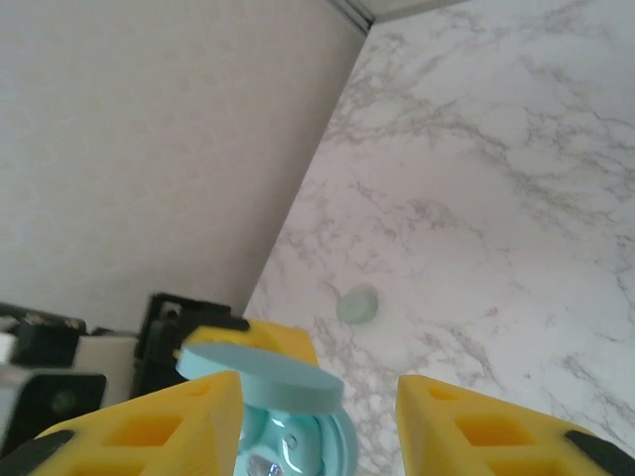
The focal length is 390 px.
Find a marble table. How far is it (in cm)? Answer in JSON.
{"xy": [496, 198], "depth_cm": 46.1}
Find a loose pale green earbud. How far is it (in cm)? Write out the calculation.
Location: (358, 305)
Edge pixels: (336, 304), (378, 304)
Size in pixels = 378 - 336 = 42 px
Physical size ≈ 6.3 cm
Distance from the camera = focal length · physical size / size in pixels = 390 · 6.3 / 42 = 58.5 cm
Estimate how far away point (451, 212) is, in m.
0.502
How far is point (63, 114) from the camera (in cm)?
58.6
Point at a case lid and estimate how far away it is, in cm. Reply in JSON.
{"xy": [267, 372], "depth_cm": 11.4}
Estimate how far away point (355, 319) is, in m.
0.547
